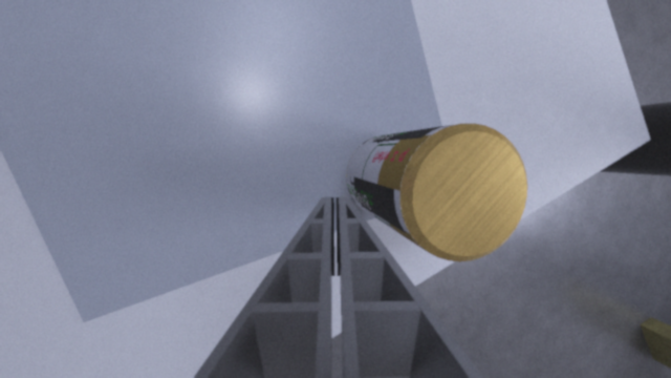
To line the gripper up with point (214, 44), it should move 9 centimeters left and 4 centimeters up.
The gripper is lined up with point (240, 87) once it moves 7 centimeters left and 2 centimeters up.
The end effector reaches point (57, 23) with its fingertips after moving 18 centimeters left, 6 centimeters up and 14 centimeters forward.
To be level with point (240, 87), the gripper must still advance 14 centimeters.
In the pointing direction, the distance still to close between the jaws and point (214, 44) is 15 centimeters.
